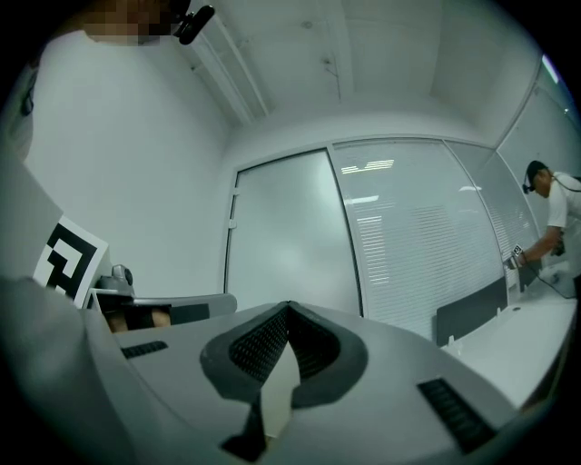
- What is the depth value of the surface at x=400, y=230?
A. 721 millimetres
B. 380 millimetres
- A.
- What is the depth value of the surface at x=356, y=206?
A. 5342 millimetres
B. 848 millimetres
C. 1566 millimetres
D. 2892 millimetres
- B.
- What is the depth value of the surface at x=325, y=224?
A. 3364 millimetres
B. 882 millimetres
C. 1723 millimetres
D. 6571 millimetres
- B.
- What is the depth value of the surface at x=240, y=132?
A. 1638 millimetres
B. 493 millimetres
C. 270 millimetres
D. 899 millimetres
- A.
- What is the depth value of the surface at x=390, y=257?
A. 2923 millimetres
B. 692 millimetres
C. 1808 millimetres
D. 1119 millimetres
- B.
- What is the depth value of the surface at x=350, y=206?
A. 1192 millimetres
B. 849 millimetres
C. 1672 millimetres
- B.
